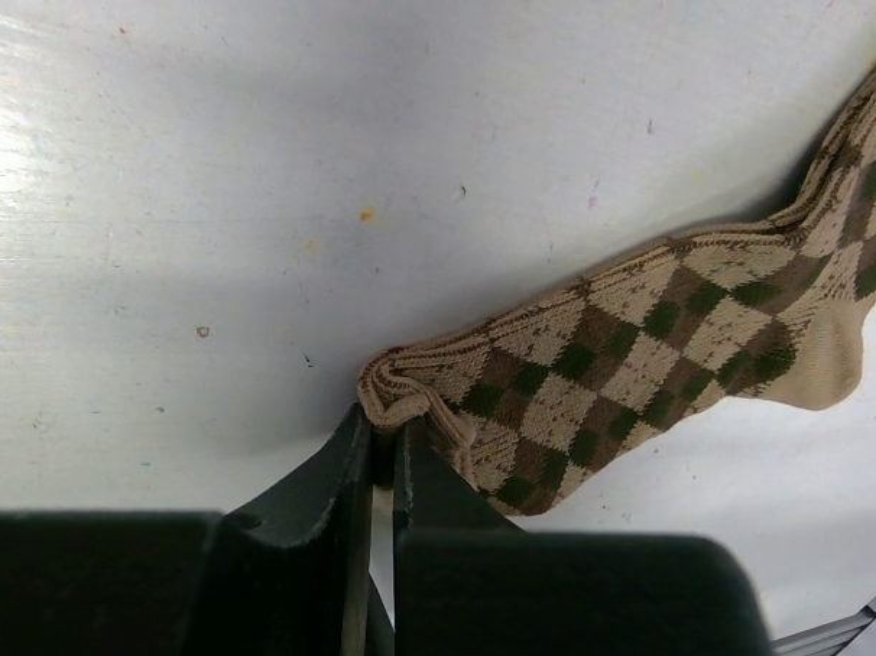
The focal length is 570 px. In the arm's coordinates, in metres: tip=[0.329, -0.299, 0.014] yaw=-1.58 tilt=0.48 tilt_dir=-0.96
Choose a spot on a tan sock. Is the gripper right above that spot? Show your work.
Tan sock: pixel (537, 396)
Spot straight below the gripper: (381, 404)
Gap right in the picture: about 0.044 m
Gap up in the picture: about -0.003 m
Picture right, in the arm's axes = (cos(yaw), sin(yaw)) = (cos(-1.58), sin(-1.58)) = (-0.009, -1.000)
Picture up, in the arm's axes = (-sin(yaw), cos(yaw)) = (1.000, -0.009)
Move = gap right * picture right + gap up * picture up = 0.044 * (-0.009, -1.000) + (-0.003) * (1.000, -0.009) = (-0.003, -0.044) m
Goal = tip + move = (0.329, -0.299) + (-0.003, -0.044) = (0.326, -0.343) m
Length of the move = sqrt((-0.003)^2 + (-0.044)^2) = 0.044 m
Lined up (within 0.02 m)? 0.044 >= 0.02, so no
